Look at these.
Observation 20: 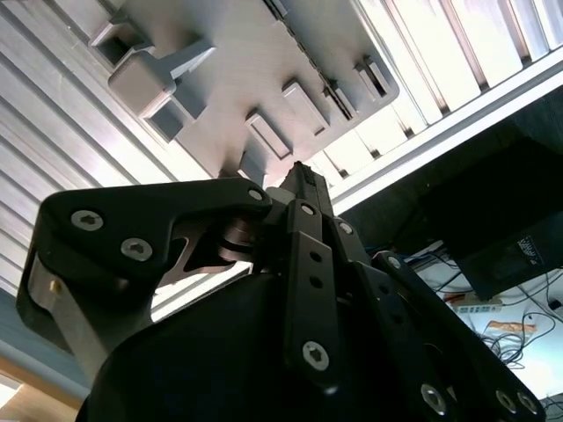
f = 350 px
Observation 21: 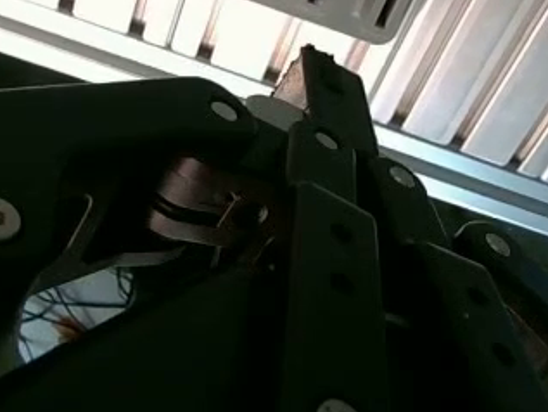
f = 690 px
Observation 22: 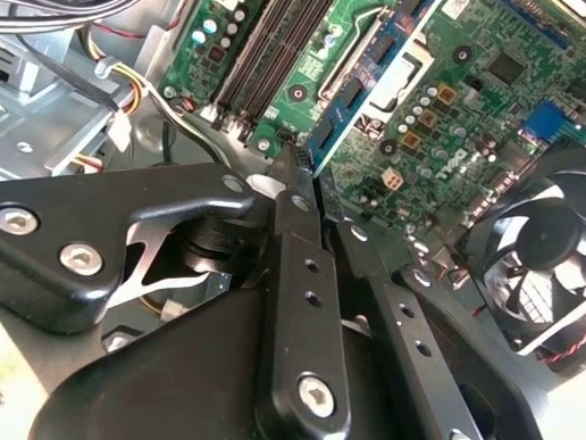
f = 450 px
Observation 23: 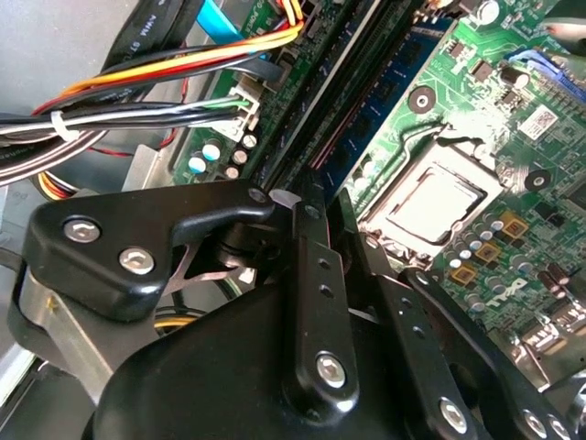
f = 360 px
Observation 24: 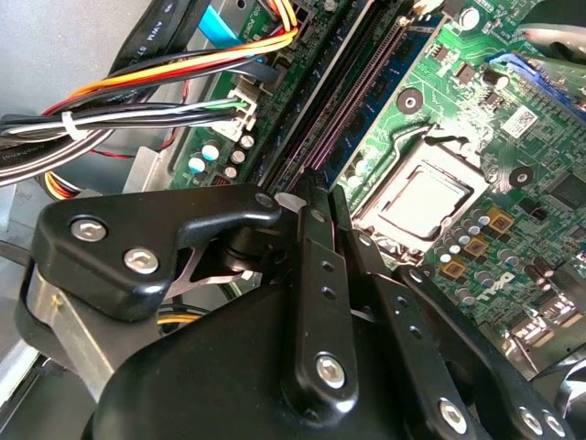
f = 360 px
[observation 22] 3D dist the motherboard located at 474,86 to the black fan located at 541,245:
10.8 centimeters
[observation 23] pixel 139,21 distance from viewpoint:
9.5 centimeters
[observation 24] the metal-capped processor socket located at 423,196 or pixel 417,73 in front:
Pixel 417,73
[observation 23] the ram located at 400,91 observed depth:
12.7 centimeters
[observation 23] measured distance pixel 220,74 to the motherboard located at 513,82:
11.9 centimeters
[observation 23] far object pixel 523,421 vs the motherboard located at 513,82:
The motherboard located at 513,82
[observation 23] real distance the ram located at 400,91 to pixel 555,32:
5.2 centimeters
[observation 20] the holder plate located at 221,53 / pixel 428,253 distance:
109.5 centimeters
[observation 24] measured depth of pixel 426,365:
7.8 centimeters
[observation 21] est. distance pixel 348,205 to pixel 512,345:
3.0 centimeters
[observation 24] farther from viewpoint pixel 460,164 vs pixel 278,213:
Pixel 460,164
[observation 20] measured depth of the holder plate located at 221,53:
32.0 centimeters
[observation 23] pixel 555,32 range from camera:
11.8 centimeters
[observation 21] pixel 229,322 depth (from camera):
8.3 centimeters
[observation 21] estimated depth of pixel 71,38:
38.2 centimeters
